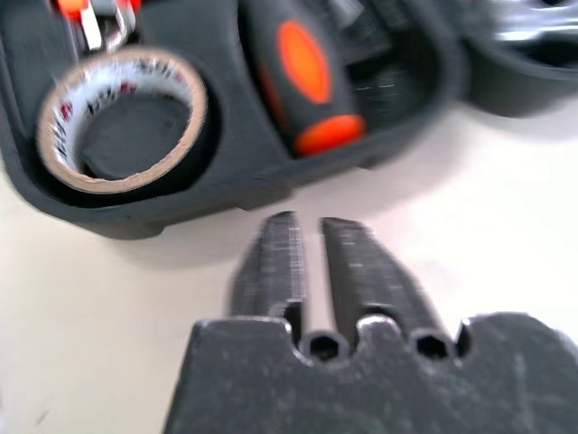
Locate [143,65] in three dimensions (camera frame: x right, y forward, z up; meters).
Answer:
(-0.046, 0.117, 0.048)

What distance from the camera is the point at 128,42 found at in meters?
0.129

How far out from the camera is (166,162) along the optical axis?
0.105 meters

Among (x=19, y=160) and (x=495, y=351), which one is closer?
(x=495, y=351)

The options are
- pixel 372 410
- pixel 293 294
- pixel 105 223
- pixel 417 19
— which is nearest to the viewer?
pixel 372 410

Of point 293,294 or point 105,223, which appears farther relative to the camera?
point 105,223

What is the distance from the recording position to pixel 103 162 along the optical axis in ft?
0.378

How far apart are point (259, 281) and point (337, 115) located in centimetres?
6.5

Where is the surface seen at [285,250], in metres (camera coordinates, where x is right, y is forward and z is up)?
(0.000, 0.083, -0.009)

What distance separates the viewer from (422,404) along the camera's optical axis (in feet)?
0.149

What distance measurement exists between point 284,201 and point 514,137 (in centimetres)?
8.6

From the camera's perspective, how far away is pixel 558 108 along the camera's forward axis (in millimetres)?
130

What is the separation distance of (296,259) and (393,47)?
0.095 metres

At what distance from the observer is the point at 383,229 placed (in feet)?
0.380

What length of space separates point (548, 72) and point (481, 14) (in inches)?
1.25

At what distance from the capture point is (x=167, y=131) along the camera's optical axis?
0.118m

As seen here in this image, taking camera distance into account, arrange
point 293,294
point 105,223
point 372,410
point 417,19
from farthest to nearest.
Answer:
point 417,19 → point 105,223 → point 293,294 → point 372,410

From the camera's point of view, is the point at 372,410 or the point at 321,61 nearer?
the point at 372,410

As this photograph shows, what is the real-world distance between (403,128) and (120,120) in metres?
0.093

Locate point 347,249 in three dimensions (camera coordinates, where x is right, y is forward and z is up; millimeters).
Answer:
(15, 83, -9)

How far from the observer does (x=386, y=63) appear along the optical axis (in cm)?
13.0

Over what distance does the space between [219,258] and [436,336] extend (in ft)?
0.233

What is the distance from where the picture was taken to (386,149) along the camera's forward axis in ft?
0.369
